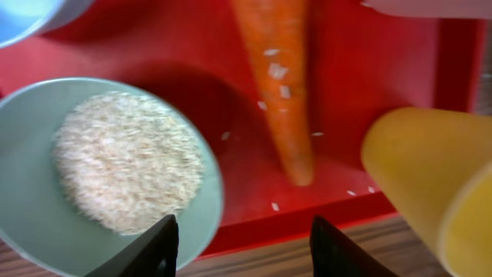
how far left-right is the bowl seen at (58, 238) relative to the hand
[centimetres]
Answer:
Left 11.1 centimeters.
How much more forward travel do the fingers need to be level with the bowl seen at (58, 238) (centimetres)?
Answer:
3.5 centimeters.
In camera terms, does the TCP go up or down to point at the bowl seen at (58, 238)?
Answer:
Down.
